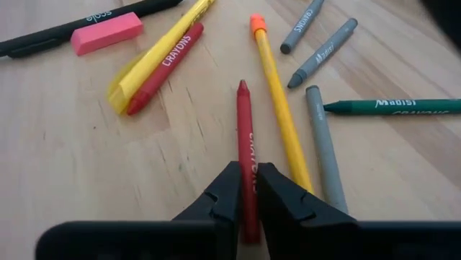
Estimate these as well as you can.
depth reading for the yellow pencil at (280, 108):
12.6 cm
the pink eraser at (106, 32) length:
4.9 cm
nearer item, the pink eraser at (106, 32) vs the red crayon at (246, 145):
the red crayon
